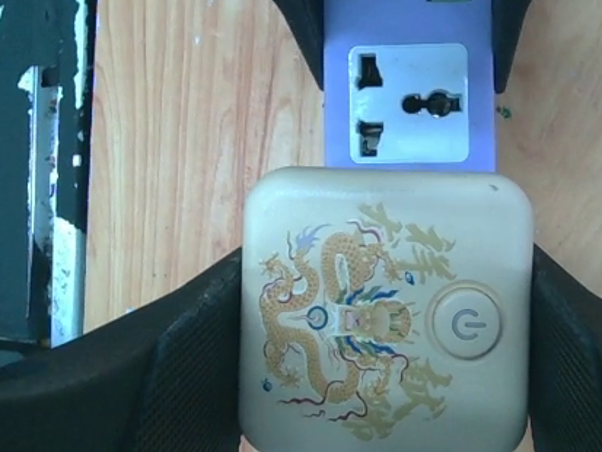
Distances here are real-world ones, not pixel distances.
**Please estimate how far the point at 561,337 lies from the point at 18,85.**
roughly 23.2 cm

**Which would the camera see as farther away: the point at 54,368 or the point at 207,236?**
the point at 207,236

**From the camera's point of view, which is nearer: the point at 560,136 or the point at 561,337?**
the point at 561,337

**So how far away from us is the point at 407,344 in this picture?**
roughly 11.7 cm

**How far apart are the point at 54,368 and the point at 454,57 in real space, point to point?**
roughly 12.9 cm

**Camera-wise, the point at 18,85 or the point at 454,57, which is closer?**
the point at 454,57

